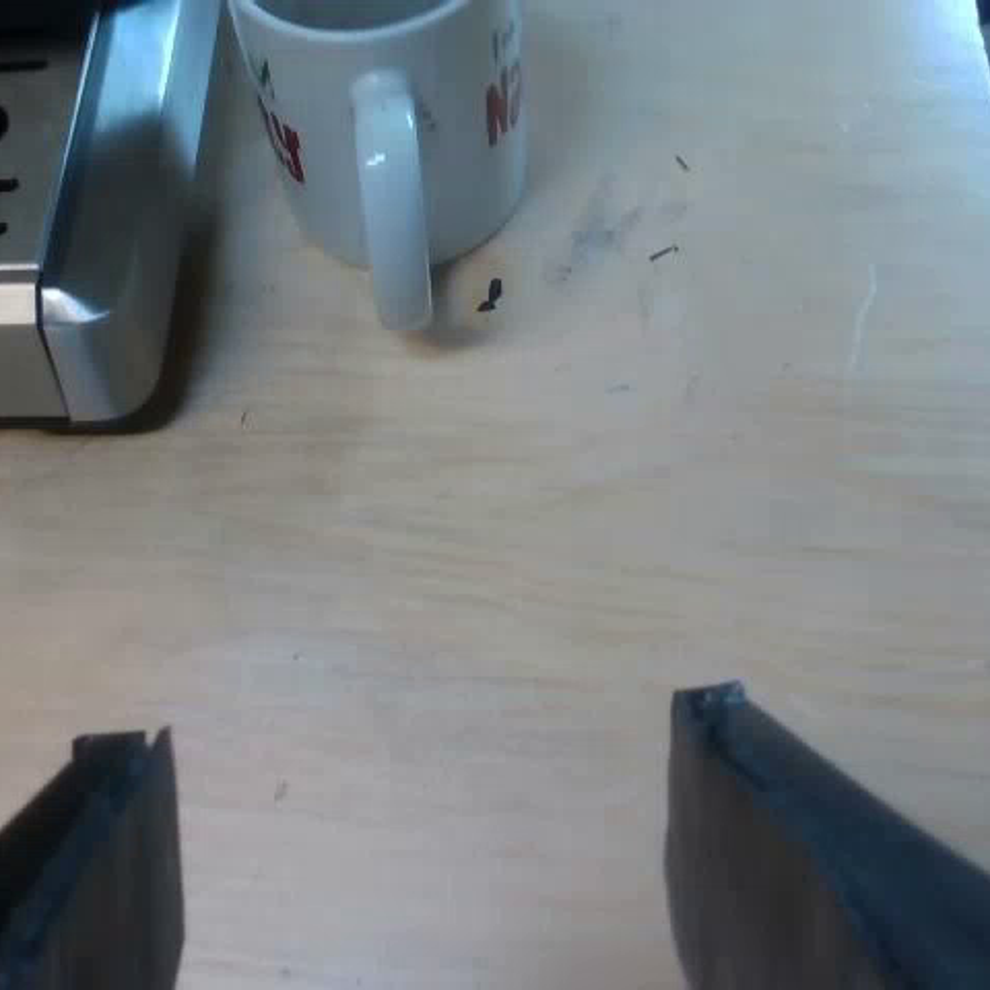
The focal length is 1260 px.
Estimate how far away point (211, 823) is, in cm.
33.4
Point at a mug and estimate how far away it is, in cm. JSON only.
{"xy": [384, 124], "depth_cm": 33.1}
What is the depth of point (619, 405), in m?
0.381
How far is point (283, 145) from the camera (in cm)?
37.8
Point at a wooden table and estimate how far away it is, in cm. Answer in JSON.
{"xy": [539, 539], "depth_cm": 36.3}
